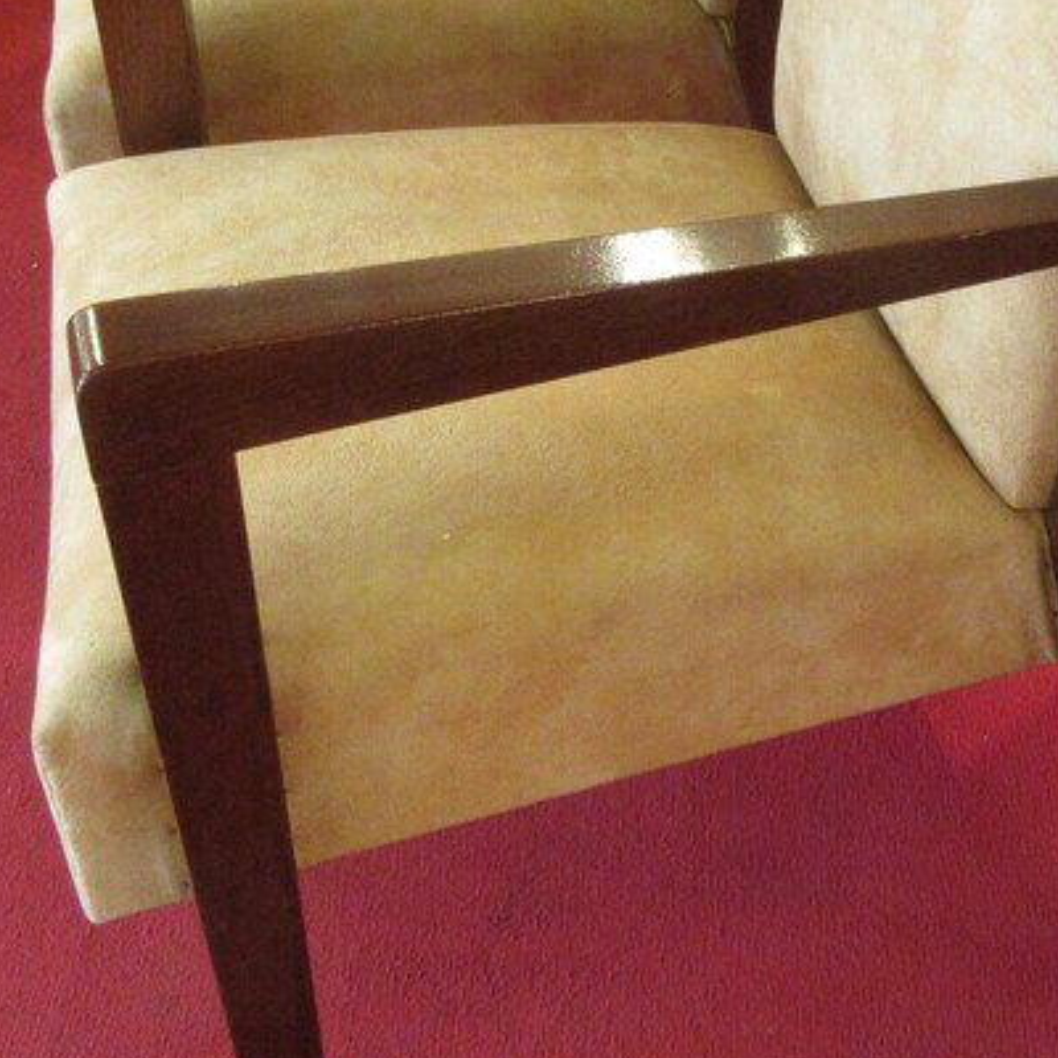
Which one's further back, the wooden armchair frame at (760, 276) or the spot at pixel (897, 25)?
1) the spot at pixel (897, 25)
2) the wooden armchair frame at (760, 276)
1) the spot at pixel (897, 25)
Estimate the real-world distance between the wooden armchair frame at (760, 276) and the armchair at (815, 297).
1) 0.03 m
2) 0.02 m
1) 0.03 m
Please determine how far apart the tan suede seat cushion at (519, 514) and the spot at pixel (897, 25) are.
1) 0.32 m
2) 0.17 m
1) 0.32 m
